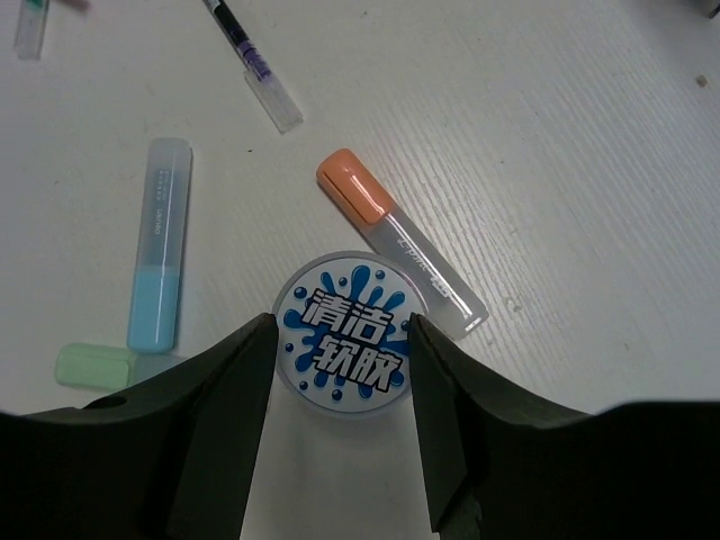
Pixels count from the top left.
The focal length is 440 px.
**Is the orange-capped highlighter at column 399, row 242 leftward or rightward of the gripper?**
right

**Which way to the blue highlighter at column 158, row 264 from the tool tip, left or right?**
left

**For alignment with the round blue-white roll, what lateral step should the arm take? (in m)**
0.002 meters to the right

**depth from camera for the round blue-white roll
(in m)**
around 0.167 meters

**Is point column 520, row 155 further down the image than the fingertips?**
no

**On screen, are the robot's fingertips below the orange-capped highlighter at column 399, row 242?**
yes

